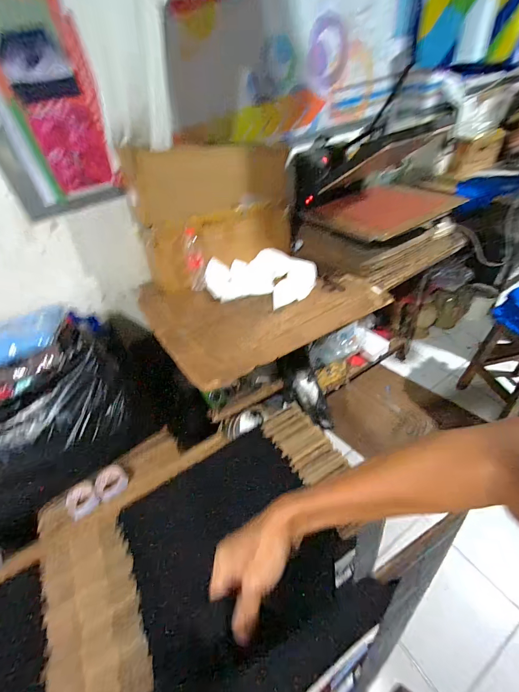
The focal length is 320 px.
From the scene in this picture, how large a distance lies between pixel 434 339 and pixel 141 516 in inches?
85.30

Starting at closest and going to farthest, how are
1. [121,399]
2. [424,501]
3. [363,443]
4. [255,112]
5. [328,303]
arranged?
[424,501]
[121,399]
[328,303]
[255,112]
[363,443]

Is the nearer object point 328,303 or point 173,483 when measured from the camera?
point 173,483

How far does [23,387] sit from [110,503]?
16.81 inches

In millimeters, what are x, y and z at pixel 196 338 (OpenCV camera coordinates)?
(-211, -25, 1071)

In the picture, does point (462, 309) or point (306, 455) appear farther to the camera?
point (462, 309)

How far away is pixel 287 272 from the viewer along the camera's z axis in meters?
1.294

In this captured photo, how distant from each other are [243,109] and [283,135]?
0.680 feet

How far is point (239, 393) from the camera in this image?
4.873 ft

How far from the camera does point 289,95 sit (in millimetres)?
1352

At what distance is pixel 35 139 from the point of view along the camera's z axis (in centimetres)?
99.1

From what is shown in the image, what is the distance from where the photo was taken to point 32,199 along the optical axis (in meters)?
1.070

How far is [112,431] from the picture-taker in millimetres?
1008

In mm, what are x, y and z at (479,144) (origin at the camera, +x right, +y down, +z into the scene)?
(1286, -1176, 1853)

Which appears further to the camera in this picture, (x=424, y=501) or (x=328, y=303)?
(x=328, y=303)

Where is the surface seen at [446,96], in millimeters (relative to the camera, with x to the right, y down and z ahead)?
(988, -1314, 1672)

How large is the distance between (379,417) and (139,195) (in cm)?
150.3

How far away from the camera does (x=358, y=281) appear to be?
1.323 metres

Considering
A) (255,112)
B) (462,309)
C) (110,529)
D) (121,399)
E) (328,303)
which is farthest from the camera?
(462,309)

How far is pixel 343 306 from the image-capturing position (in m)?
1.169

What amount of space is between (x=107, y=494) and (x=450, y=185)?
2.388 m

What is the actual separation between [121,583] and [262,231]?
51.99 inches

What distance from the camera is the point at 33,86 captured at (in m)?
0.920
